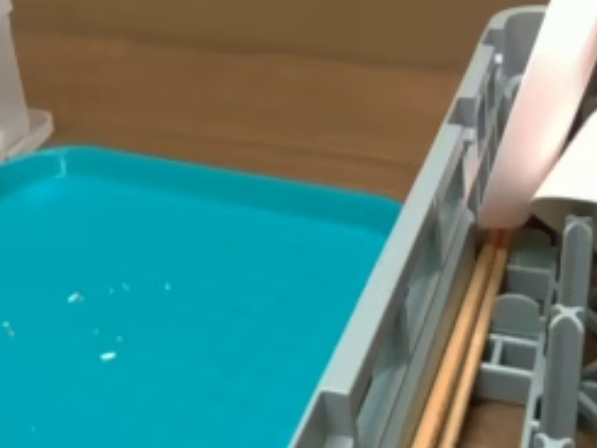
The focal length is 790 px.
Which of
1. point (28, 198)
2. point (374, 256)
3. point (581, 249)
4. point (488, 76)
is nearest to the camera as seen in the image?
point (581, 249)

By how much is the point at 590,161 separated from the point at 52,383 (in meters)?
0.25

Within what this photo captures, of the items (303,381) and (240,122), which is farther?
(240,122)

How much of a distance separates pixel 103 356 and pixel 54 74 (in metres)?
0.41

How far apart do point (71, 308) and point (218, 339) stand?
0.09 meters

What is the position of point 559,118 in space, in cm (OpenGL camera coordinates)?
(9.7, 4.0, -28.7)

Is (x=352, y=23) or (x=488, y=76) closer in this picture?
(x=488, y=76)

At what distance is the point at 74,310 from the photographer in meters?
0.41

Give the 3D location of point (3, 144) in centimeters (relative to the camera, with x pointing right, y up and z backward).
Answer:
(-20.4, 5.6, -56.4)

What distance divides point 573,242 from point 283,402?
14.3 cm

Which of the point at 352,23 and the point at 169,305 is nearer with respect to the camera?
the point at 169,305

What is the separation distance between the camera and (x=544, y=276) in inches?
14.46

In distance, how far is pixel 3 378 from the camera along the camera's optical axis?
377mm

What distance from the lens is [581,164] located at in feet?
0.89

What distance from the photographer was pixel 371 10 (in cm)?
64.4

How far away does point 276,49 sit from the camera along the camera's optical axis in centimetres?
71.0

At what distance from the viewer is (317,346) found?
370 mm

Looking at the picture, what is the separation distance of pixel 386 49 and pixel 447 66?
0.06 meters

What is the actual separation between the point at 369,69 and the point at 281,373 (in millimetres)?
356

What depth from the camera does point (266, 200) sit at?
47.8cm

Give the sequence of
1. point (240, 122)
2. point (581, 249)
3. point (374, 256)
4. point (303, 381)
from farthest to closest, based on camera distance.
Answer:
point (240, 122) > point (374, 256) > point (303, 381) > point (581, 249)

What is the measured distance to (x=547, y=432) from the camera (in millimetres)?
254

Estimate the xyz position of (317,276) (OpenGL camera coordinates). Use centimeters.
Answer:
(1.1, -2.7, -41.6)
